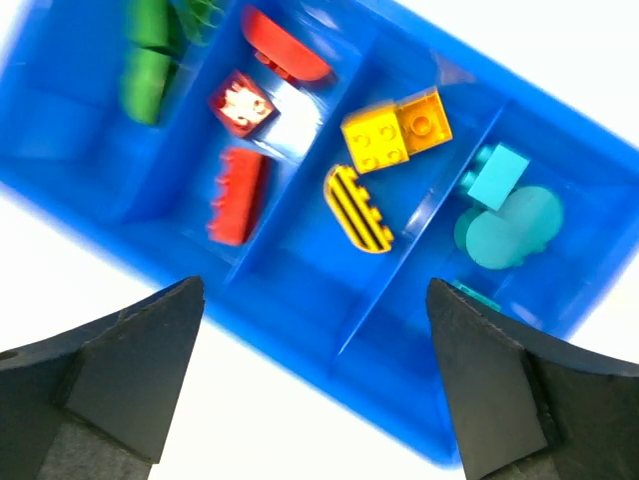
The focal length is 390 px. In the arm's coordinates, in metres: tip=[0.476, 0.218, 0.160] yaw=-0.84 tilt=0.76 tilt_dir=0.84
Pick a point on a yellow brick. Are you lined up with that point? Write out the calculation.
Yellow brick: at (396, 135)
Where the gripper would land if it went straight down: (344, 239)
Error right in the image ≈ 0.035 m
Error up in the image ≈ 0.069 m
Image right, in the arm's axes = (cos(yaw), sin(yaw)) = (cos(-0.84), sin(-0.84)) = (0.667, -0.745)
Image up, in the arm's axes = (-sin(yaw), cos(yaw)) = (0.745, 0.667)
Move = error right * image right + error up * image up = 0.035 * (0.667, -0.745) + 0.069 * (0.745, 0.667) = (0.075, 0.020) m
Goal = tip + move = (0.476, 0.218) + (0.075, 0.020) = (0.551, 0.238) m
Length of the move = sqrt(0.075^2 + 0.020^2) = 0.078 m
Lined up (within 0.02 m)? 0.078 >= 0.02, so no
